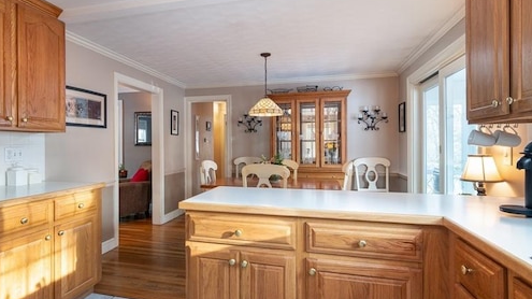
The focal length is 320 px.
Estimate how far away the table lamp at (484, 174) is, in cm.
200.6
